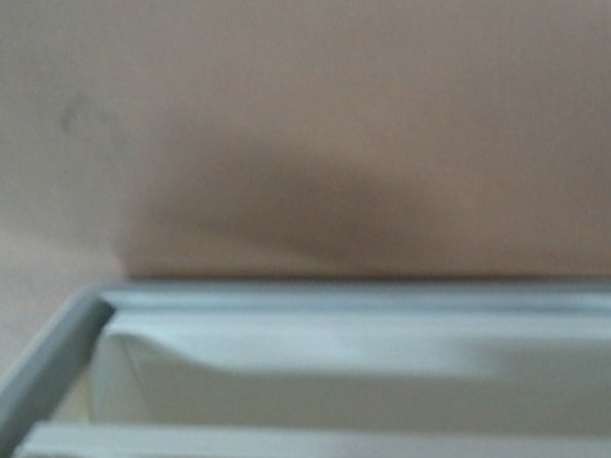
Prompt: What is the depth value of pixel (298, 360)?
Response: 27.4 cm.

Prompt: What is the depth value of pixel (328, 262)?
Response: 27.0 cm.

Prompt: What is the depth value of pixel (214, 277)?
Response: 28.8 cm.

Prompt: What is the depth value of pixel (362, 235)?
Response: 25.9 cm.

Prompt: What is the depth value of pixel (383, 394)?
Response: 27.5 cm.

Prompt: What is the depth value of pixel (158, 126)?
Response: 25.2 cm.

